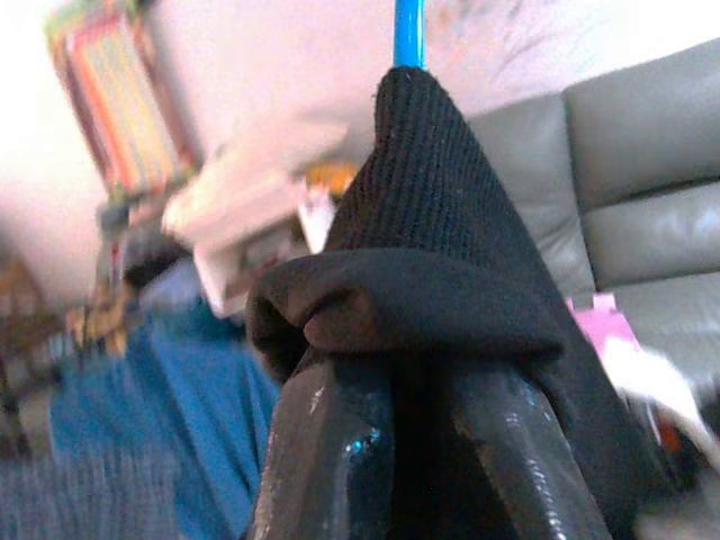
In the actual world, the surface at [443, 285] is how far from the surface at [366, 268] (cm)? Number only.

1

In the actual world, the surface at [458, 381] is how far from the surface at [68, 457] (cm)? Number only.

73

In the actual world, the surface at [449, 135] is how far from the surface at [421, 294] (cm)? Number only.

4

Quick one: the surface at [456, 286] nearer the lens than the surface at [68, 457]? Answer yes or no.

yes

